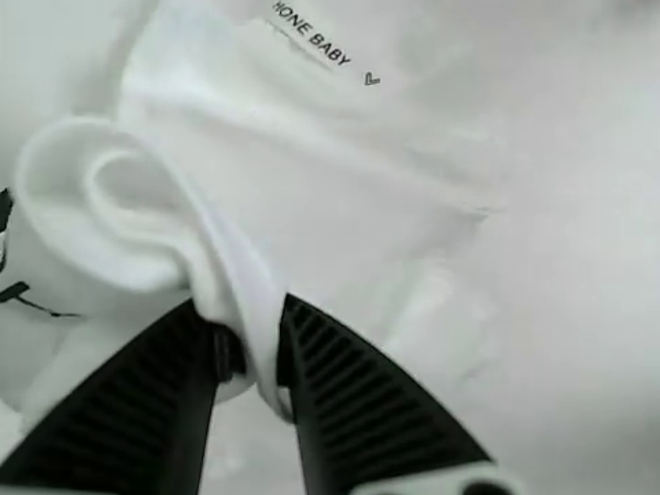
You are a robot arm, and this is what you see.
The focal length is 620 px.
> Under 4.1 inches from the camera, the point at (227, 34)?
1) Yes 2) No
2
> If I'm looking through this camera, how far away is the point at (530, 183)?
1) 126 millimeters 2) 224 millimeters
2
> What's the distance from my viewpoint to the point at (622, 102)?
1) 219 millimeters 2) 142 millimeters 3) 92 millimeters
1
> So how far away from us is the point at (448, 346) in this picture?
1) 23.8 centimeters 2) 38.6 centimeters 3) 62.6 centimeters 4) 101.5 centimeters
1
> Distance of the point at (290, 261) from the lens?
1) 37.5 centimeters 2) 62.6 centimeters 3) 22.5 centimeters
3
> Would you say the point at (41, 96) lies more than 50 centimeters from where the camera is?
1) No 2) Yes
1
